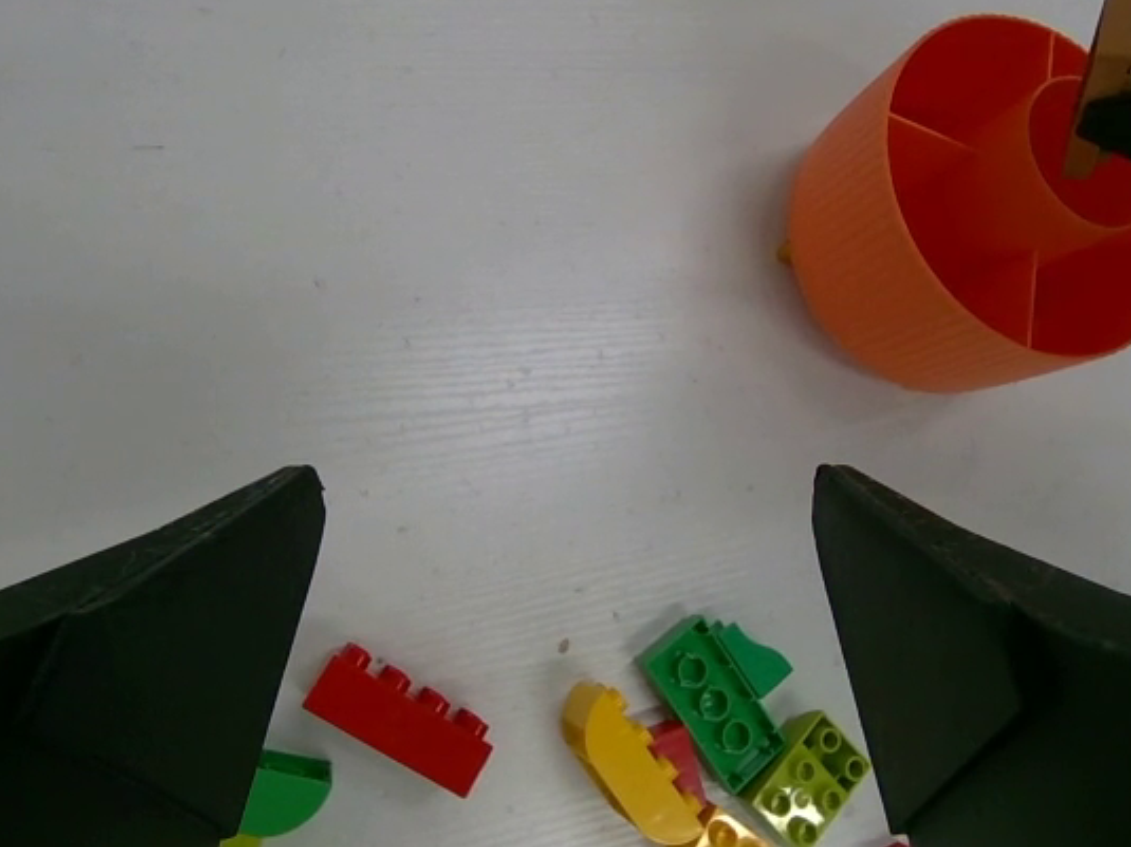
[INFO] the green brick at pixel column 810, row 782 camera depth: 12.7 in
[INFO] breadth of the green brick at pixel column 810, row 782: 1.8 in
